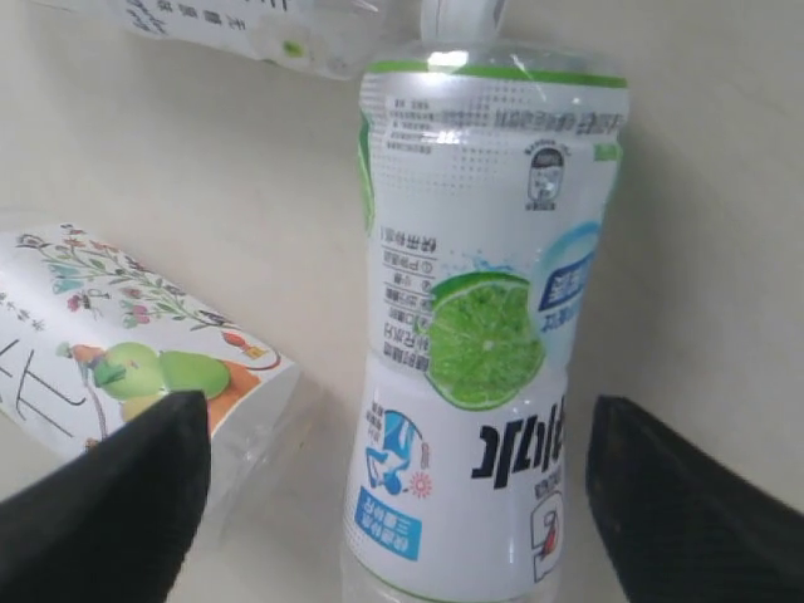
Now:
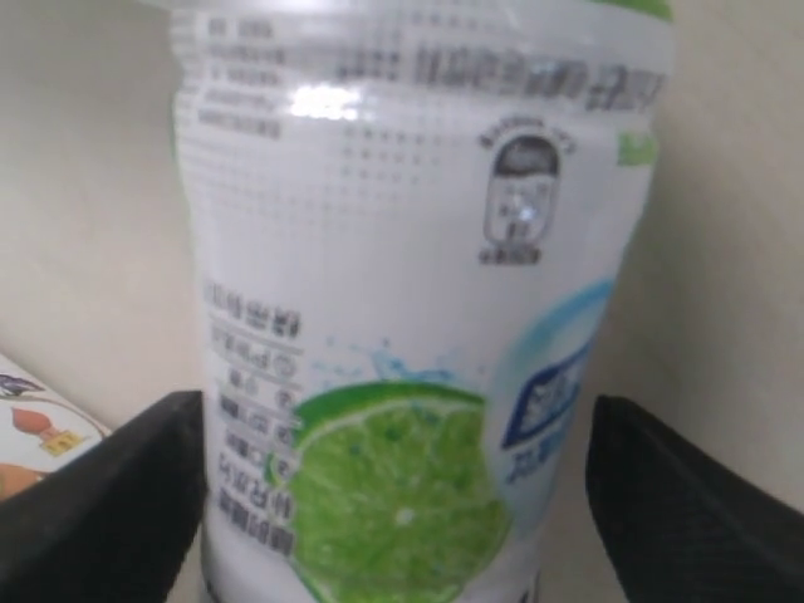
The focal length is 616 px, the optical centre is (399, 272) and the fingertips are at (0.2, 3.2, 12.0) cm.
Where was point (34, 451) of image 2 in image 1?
[240, 356]
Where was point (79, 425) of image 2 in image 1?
[260, 344]
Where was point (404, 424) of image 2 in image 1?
[488, 294]
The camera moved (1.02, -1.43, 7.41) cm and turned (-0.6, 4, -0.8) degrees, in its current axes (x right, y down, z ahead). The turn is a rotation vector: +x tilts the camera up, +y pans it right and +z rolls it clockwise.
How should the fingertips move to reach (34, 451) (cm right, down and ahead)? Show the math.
Same point in image 1: (240, 356)
Lens distortion: small
Corrected for the turn = (240, 356) rotated by (0.6, -4, 0.8) degrees = (192, 349)
Disparity in x = 192 - 34 = 158 px
Pixels from centre = 192 - 399 = -207 px
Depth = (focal length * move right - pixels from centre * move ahead) / disparity = (616 * 1.02 - (-207) * 7.41) / 158 = (628.32 - (-1533.87)) / 158 = 2162.19 / 158 = 13.7 cm
Right of the camera = (x - centre x) * depth / focal length = (34 - 399) * 13.7 / 616 = -8.1 cm
Down from the camera = (y - centre y) * depth / focal length = (451 - 272) * 13.7 / 616 = 4.0 cm
Offset = (right, down, depth) - fingertips = (-8.1, 4.0, 13.7) - (0.2, 3.2, 12.0) = (-8.3, 0.8, 1.7) cm
Between the fingers? no
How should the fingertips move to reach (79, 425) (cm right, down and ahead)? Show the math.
Same point in image 1: (260, 344)
Lens distortion: small
Corrected for the turn = (260, 344) rotated by (0.6, -4, 0.8) degrees = (213, 336)
Disparity in x = 213 - 79 = 134 px
Pixels from centre = 213 - 399 = -186 px
Depth = (focal length * move right - pixels from centre * move ahead) / disparity = (616 * 1.02 - (-186) * 7.41) / 134 = (628.32 - (-1378.26)) / 134 = 2006.58 / 134 = 15.0 cm
Right of the camera = (x - centre x) * depth / focal length = (79 - 399) * 15.0 / 616 = -7.8 cm
Down from the camera = (y - centre y) * depth / focal length = (425 - 272) * 15.0 / 616 = 3.7 cm
Offset = (right, down, depth) - fingertips = (-7.8, 3.7, 15.0) - (0.2, 3.2, 12.0) = (-8.0, 0.5, 3.0) cm
Between the fingers? no
